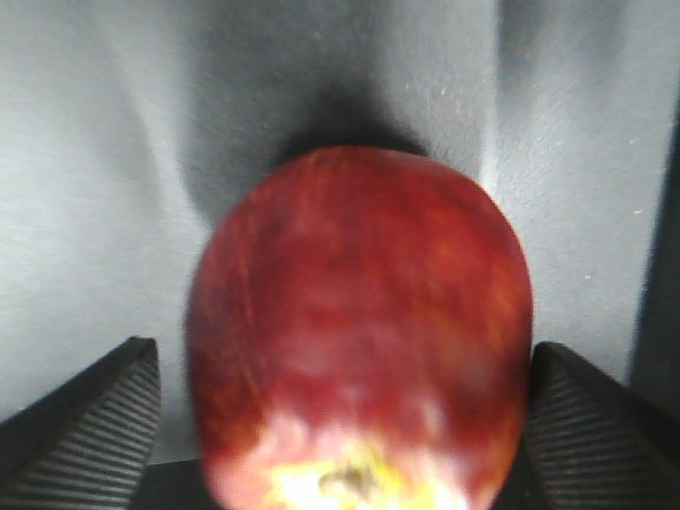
1. Find which of the point at (125, 112) and the point at (0, 357) lies farther from the camera.
point at (0, 357)
2. How far into the scene is the point at (606, 279), counting from the camera? Measure in centimeters. Round it. Number only.
18
3. In this picture, how far from the camera is the point at (135, 427)? Measure in centimeters. Round it. Number only.
11
4. How much farther into the scene does the point at (66, 189) lie than the point at (455, 500)? Measure in centimeters. Round it. Number only.
6
5. need distance the point at (125, 112) to the point at (530, 387)
Measure in centimeters. Round it. Number only.
11
